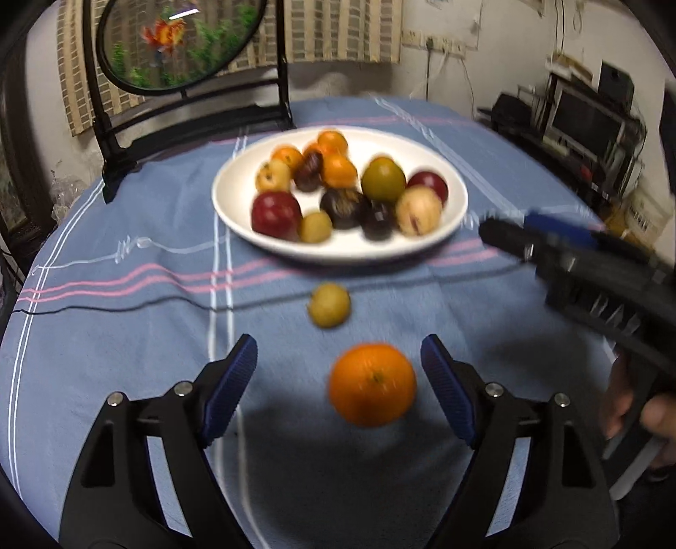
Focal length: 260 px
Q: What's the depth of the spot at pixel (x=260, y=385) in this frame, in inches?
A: 5.5 in.
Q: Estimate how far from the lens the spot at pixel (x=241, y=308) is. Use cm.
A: 17.5 cm.
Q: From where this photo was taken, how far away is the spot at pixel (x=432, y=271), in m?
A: 0.196 m.
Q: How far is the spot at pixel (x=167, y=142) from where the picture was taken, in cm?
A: 34.4 cm.
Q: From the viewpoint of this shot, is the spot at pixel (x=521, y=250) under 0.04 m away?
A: No.
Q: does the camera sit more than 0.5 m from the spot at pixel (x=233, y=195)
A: No.
